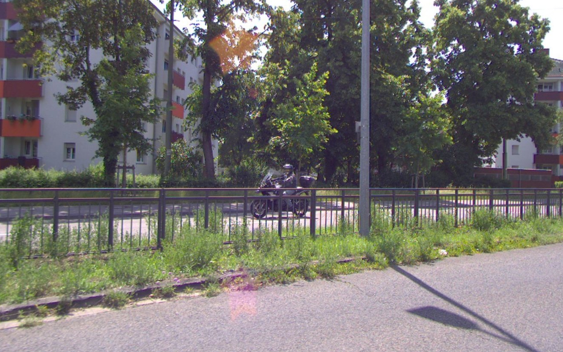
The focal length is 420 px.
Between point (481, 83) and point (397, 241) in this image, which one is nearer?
point (397, 241)

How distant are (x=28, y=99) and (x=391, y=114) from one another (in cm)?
2539

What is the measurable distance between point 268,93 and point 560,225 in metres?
17.5

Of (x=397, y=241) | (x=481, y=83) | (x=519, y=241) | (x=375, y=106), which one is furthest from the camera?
(x=481, y=83)

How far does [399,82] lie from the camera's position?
30.3 m

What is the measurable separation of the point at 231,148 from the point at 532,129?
46.0m

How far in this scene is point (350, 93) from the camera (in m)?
24.7

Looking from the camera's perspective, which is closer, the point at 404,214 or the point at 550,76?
the point at 404,214

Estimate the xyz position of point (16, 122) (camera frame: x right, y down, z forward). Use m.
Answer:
(-18.44, -3.56, 28.10)

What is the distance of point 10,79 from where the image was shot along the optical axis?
2807 centimetres

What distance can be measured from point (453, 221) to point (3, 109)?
99.2 feet

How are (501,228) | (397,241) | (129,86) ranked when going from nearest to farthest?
(397,241) < (501,228) < (129,86)

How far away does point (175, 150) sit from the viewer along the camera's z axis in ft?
74.9

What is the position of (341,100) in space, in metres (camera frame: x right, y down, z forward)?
(3.57, -4.34, 25.28)

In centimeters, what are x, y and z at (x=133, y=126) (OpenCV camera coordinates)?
(-588, -188, 1635)

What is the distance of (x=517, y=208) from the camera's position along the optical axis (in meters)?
11.8

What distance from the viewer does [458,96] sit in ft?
125

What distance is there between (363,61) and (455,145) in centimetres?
2644

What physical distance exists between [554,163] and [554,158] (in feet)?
2.07

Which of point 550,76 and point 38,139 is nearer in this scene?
point 38,139

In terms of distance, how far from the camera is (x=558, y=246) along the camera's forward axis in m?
8.73

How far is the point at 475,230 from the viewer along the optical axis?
29.8 ft

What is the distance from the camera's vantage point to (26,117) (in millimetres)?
27907
